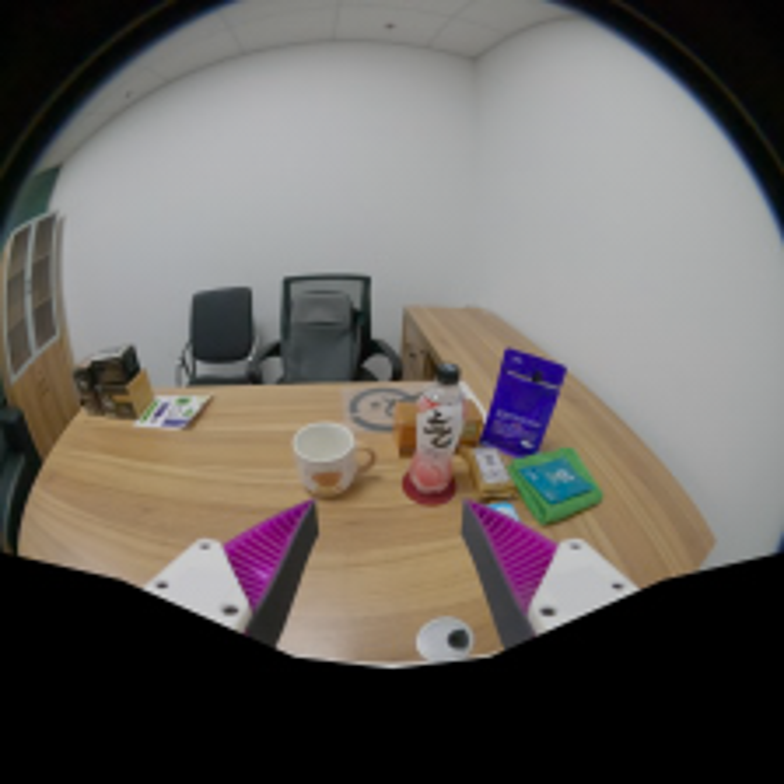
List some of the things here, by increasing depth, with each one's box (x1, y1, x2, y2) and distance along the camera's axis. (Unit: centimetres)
- white round object: [416, 616, 472, 662]; 26.0 cm
- clear plastic bottle: [410, 364, 466, 494]; 38.5 cm
- green packet: [508, 448, 602, 525]; 40.0 cm
- white mug: [294, 424, 374, 497]; 40.1 cm
- red round coaster: [402, 472, 455, 504]; 46.5 cm
- small brown snack packet: [462, 448, 518, 500]; 47.7 cm
- brown wooden box: [392, 399, 483, 455]; 51.6 cm
- purple pouch: [480, 350, 567, 458]; 52.0 cm
- white booklet: [136, 396, 210, 430]; 59.2 cm
- wooden cabinet: [399, 312, 438, 382]; 123.1 cm
- black office chair: [256, 273, 402, 385]; 123.9 cm
- black office chair: [175, 287, 262, 385]; 138.7 cm

